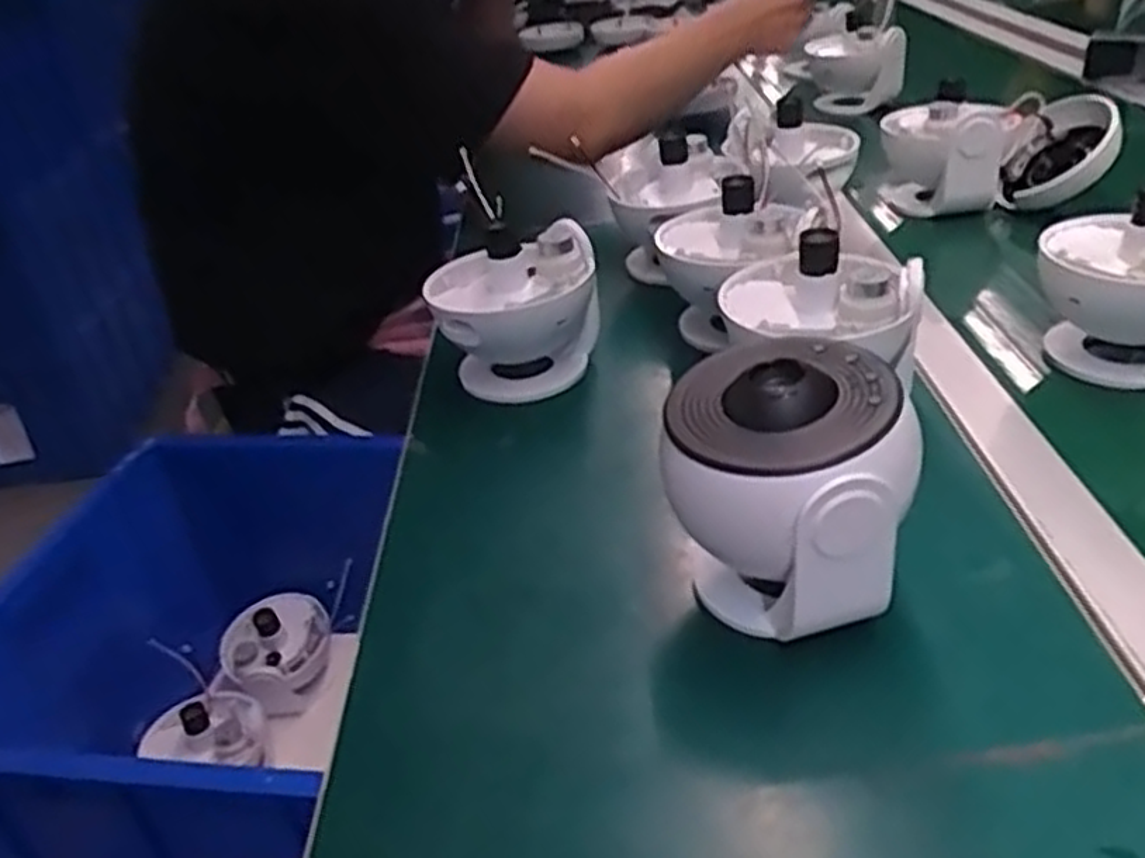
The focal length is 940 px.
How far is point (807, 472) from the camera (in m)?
0.396
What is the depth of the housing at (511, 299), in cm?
67.1
